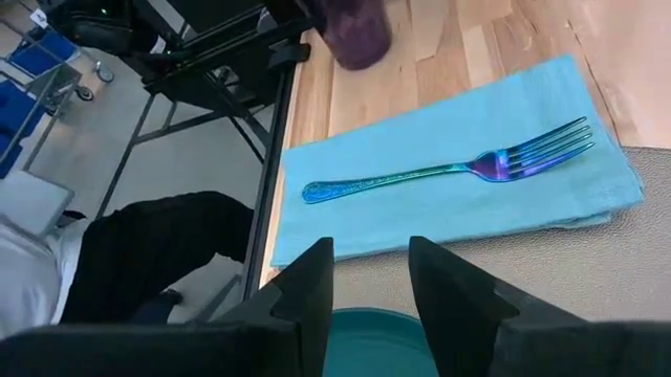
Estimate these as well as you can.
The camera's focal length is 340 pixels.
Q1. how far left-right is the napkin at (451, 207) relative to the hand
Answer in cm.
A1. That's 6 centimetres right.

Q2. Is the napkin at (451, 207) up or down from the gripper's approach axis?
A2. It's down in the gripper's frame.

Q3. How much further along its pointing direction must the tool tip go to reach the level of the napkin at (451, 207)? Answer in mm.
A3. Around 109 millimetres forward.

